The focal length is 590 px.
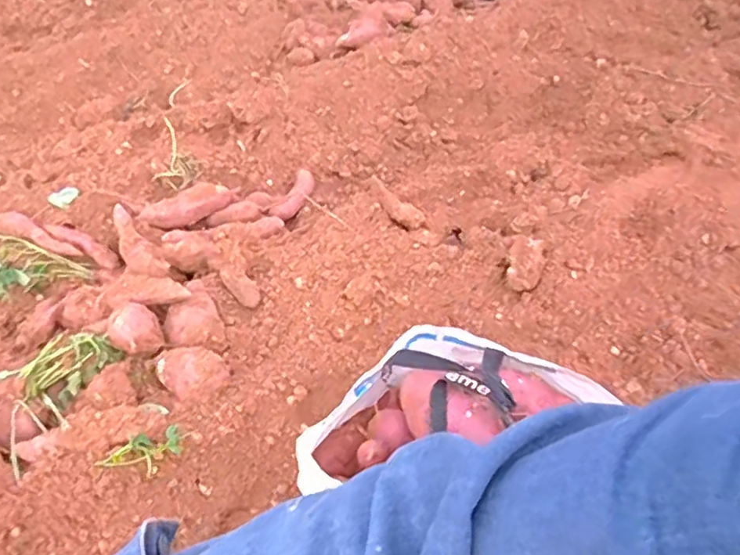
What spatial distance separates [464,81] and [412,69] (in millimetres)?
186

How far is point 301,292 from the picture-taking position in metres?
1.13

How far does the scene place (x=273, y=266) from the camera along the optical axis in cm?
118.3

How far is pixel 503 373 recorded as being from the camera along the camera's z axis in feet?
2.69

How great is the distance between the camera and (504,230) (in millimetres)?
1163

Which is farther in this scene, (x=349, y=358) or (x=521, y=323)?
(x=521, y=323)

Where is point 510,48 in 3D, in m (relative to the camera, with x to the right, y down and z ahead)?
(0.438, -0.718, 1.849)

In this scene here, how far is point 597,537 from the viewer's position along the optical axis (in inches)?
9.31

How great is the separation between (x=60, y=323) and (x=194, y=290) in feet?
1.07

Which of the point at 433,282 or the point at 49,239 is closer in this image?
the point at 433,282

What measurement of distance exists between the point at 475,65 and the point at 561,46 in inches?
13.92

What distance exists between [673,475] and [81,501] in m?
0.89

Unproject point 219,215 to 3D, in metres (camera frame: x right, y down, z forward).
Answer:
(-0.354, -0.145, 1.381)

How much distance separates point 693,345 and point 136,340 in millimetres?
1012

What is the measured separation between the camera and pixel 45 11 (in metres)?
2.15

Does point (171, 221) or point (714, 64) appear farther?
point (714, 64)

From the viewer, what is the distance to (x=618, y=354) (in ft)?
3.76

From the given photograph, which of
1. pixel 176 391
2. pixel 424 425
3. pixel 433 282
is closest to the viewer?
pixel 424 425

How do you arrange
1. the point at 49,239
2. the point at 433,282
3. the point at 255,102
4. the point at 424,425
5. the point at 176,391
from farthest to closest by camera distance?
the point at 255,102
the point at 49,239
the point at 433,282
the point at 176,391
the point at 424,425

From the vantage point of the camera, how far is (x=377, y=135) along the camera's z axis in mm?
1611

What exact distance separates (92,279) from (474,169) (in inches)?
35.37

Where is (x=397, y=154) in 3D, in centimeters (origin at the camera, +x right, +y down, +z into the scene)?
(7.5, -34.0, 163.1)

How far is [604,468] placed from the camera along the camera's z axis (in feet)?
0.83
